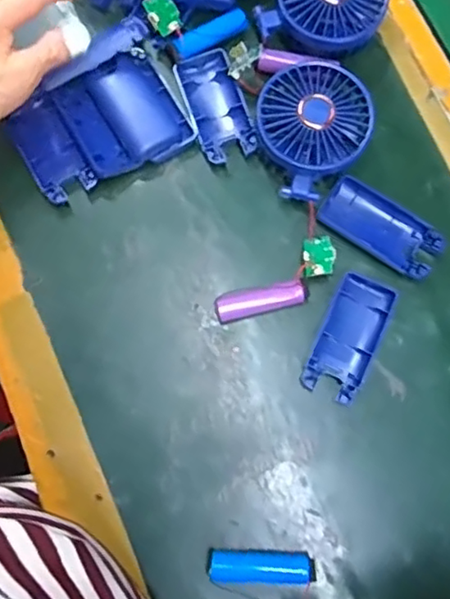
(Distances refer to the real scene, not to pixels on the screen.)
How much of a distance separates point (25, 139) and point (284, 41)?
226 mm

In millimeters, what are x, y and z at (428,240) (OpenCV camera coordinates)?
(157, -46, 468)

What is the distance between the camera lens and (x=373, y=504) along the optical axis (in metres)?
0.442

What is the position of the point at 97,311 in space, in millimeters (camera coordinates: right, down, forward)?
(-96, 9, 455)

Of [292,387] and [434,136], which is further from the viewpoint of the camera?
[434,136]

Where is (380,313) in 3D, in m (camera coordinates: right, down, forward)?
(0.117, 0.010, 0.454)

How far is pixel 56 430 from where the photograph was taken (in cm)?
43.6

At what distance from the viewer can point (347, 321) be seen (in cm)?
45.1

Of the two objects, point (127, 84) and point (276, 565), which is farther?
point (127, 84)

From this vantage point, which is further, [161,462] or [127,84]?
[127,84]

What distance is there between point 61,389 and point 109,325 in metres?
0.058

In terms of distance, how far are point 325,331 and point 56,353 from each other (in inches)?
7.87

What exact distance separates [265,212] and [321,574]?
26.9 cm

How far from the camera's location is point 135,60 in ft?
1.605

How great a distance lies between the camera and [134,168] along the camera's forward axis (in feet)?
1.562

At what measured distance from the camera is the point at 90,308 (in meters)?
0.455

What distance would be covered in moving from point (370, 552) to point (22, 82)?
40.6 cm

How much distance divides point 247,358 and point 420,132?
237mm

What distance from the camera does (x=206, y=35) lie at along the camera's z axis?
49.0 cm

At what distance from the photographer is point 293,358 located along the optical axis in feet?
1.481

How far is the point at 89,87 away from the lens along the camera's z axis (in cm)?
48.1
